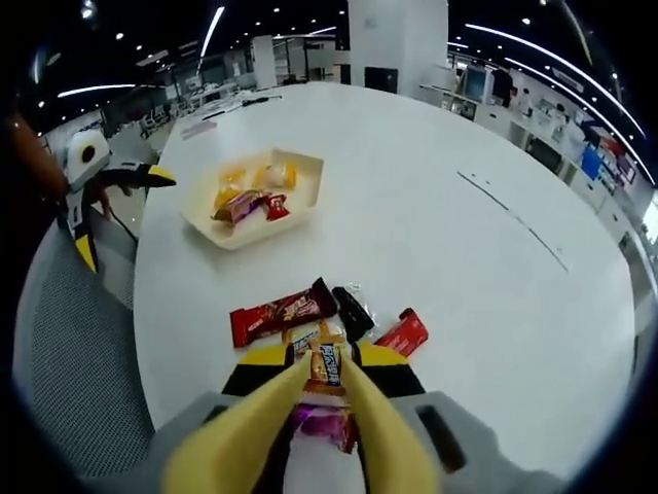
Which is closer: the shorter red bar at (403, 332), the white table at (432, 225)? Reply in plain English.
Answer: For the shorter red bar at (403, 332) versus the white table at (432, 225), closer to the camera is the shorter red bar.
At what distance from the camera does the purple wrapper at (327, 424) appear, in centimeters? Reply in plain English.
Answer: The purple wrapper at (327, 424) has a depth from the camera of 11.6 centimeters.
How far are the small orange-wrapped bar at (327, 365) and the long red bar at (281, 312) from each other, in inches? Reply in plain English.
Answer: As the crow flies, the small orange-wrapped bar at (327, 365) to the long red bar at (281, 312) is 3.0 inches.
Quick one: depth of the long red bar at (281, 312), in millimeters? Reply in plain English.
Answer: In camera coordinates, the long red bar at (281, 312) has a depth of 180 millimeters.
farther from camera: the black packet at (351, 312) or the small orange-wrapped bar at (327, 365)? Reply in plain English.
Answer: In terms of distance to the camera, between the black packet at (351, 312) and the small orange-wrapped bar at (327, 365) the larger belongs to the black packet.
